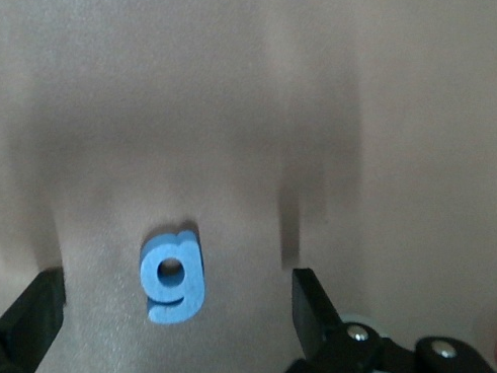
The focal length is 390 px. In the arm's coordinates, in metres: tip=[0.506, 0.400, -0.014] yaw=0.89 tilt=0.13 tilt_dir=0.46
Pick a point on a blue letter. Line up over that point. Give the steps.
Blue letter: at (175, 295)
Where the gripper would land: (177, 275)
Error right in the picture ≈ -0.002 m
Error up in the picture ≈ 0.001 m
Picture right, in the arm's axes = (cos(yaw), sin(yaw)) = (cos(0.89), sin(0.89)) = (0.629, 0.777)
Picture up, in the arm's axes = (-sin(yaw), cos(yaw)) = (-0.777, 0.629)
Move = error right × picture right + error up × picture up = -0.002 × (0.629, 0.777) + 0.001 × (-0.777, 0.629) = (-0.002, -0.001) m
Goal = tip + move = (0.506, 0.400) + (-0.002, -0.001) = (0.504, 0.399) m
Distance to move = √((-0.002)² + (-0.001)²) = 0.002 m
Lined up before moving (within 0.02 m)? 0.002 < 0.02, so yes
